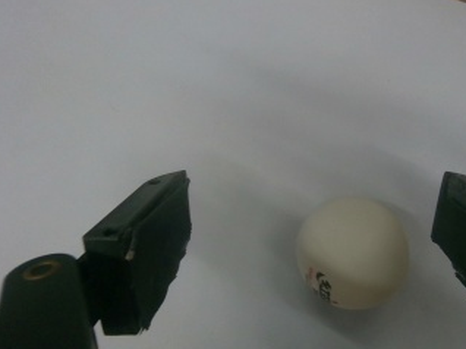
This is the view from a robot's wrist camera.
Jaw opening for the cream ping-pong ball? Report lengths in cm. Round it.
4 centimetres

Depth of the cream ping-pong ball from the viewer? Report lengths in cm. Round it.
10 centimetres

